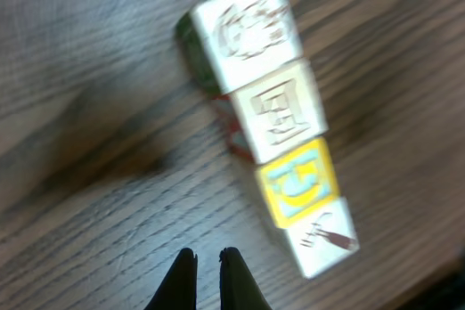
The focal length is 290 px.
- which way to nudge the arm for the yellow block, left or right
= right
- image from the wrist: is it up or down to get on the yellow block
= up
